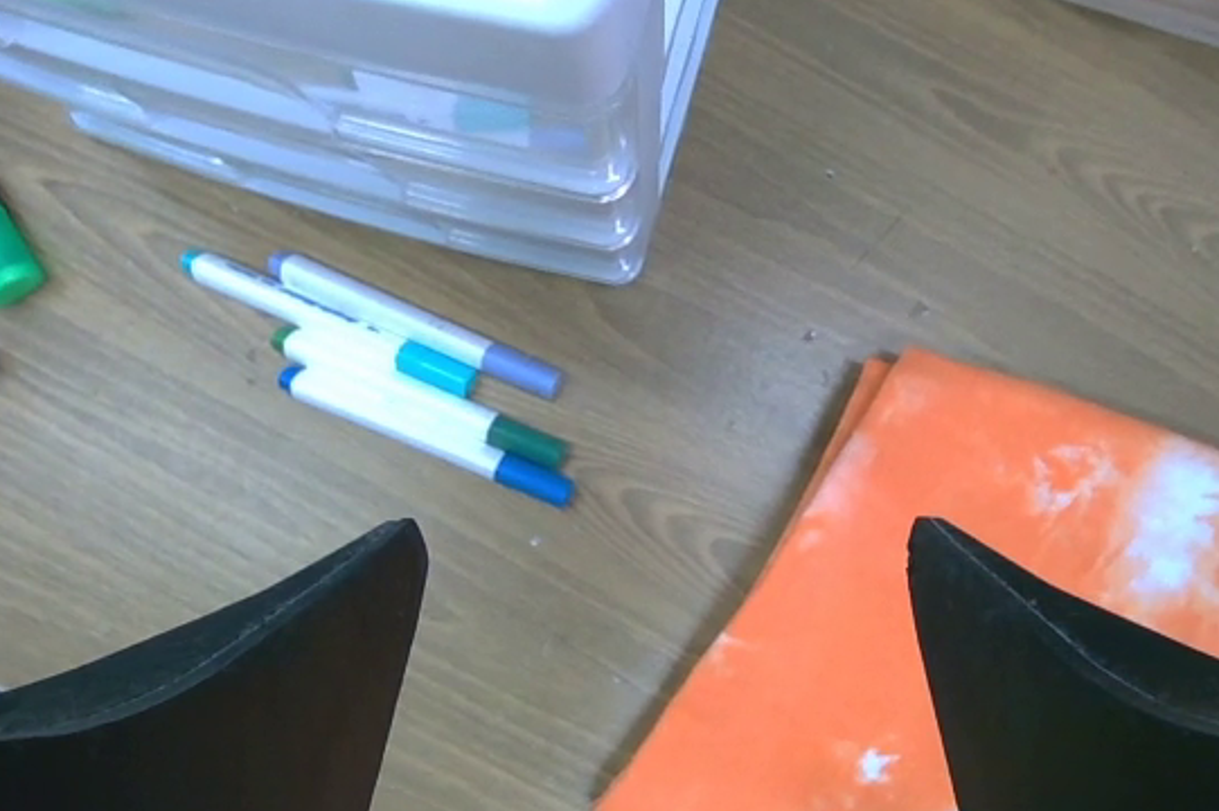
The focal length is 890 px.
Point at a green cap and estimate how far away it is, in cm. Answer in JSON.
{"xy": [7, 271], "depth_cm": 33.5}
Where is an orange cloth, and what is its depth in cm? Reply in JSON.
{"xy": [789, 789], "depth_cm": 34.1}
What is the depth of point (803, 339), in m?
0.365
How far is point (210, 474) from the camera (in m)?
0.352
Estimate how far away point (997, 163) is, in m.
0.371
